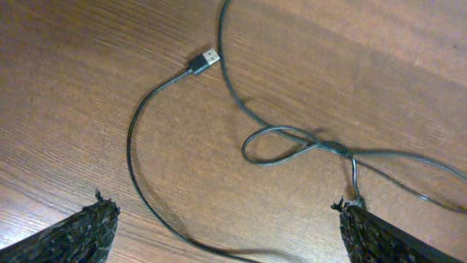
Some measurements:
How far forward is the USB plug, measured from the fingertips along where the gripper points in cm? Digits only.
16.2

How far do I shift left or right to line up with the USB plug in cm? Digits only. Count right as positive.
-3.0

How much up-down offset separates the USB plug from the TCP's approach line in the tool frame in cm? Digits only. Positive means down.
-3.2

